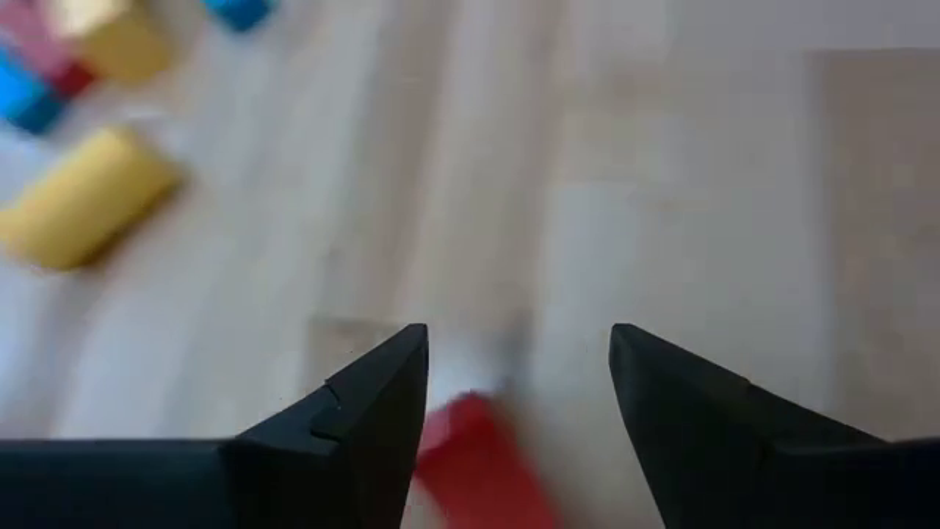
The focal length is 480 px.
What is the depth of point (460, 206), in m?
0.176
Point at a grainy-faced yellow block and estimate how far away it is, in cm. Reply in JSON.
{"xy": [109, 181], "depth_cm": 17.9}
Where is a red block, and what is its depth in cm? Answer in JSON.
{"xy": [475, 475], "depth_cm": 13.9}
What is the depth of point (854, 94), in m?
0.163
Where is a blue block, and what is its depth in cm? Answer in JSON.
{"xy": [31, 102], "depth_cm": 21.7}
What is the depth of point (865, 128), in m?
0.159
